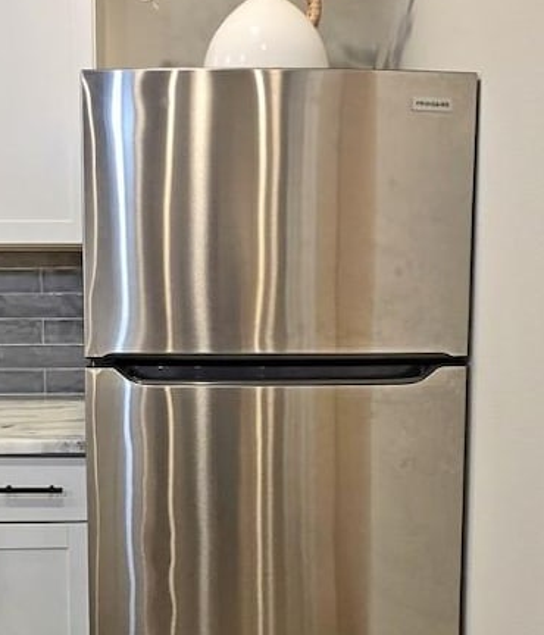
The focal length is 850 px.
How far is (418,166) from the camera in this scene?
5.42 feet

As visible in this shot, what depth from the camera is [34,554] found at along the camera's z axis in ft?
6.07

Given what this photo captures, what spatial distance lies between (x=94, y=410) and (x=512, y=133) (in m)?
0.90

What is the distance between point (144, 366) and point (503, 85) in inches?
32.5

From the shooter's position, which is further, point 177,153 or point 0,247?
point 0,247

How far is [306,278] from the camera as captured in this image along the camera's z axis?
1.62 m

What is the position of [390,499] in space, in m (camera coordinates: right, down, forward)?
(0.23, 0.36, 1.67)

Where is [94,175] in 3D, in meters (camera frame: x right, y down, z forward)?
(-0.33, -0.27, 1.58)

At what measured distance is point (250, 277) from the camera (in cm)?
161

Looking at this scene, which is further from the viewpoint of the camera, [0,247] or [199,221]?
[0,247]

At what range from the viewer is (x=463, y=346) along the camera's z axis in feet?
5.53

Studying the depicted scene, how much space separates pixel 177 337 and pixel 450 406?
0.55 meters

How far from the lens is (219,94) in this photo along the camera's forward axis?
1.58 metres

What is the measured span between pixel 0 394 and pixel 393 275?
131cm

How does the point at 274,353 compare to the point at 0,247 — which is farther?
the point at 0,247

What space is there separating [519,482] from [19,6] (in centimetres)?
160

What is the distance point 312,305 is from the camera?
5.34ft

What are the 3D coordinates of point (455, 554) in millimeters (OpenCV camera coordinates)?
(362, 473, 1697)

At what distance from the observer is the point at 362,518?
1660mm

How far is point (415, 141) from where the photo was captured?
5.41 feet

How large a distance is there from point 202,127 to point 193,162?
7 cm
